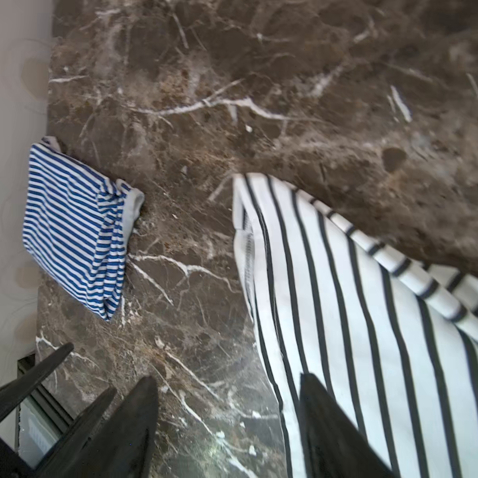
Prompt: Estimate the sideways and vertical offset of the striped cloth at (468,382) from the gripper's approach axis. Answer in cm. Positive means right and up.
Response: (14.9, -6.2)

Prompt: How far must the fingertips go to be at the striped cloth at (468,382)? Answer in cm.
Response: 16.9

